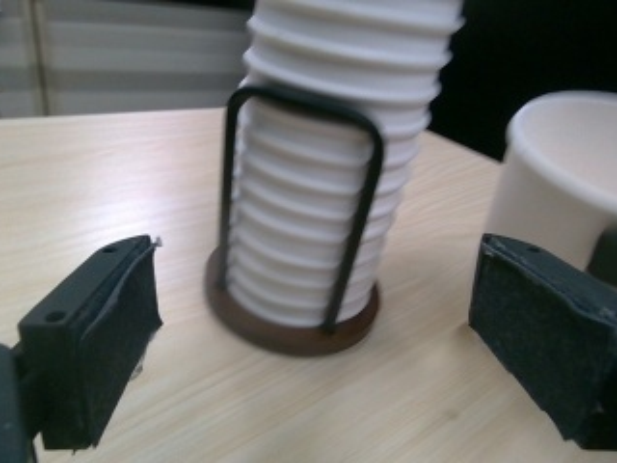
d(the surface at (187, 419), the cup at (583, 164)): 215 mm
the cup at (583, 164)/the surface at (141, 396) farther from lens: The cup at (583, 164)
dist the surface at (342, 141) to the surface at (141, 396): 140 mm
